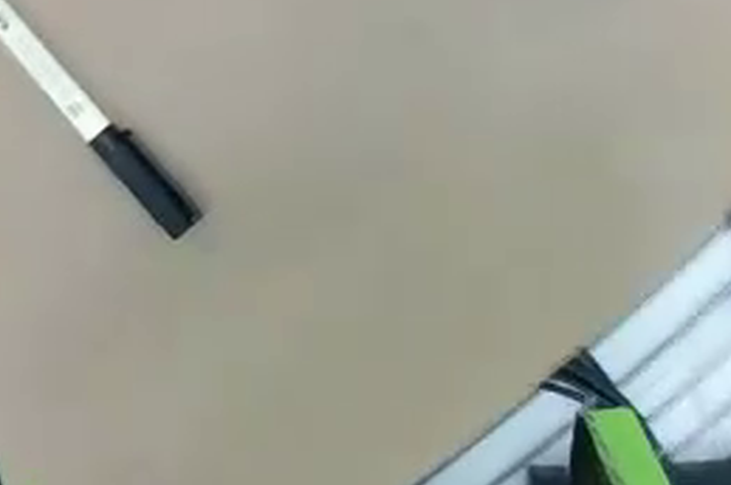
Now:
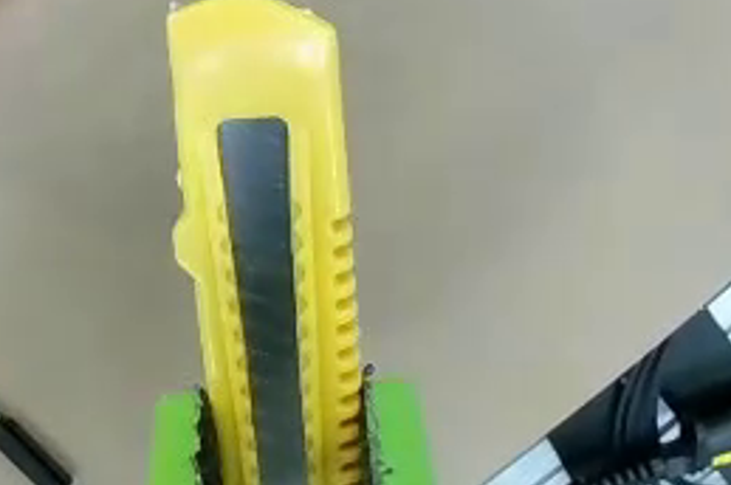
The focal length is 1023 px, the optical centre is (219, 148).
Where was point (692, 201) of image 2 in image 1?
out of view
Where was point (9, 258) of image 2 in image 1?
out of view
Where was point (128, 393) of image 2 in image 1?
[273, 83]
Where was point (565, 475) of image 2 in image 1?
out of view
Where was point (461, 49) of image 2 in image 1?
out of view
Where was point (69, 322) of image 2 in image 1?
out of view
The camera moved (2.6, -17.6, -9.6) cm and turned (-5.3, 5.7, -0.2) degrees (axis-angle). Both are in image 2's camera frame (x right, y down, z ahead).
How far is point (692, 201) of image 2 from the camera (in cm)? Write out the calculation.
Match in image 1: out of view, so can't triangulate
Depth by eye ≈ 44.8 cm
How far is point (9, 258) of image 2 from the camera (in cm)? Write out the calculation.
Match in image 1: out of view, so can't triangulate
Depth by eye ≈ 45.8 cm
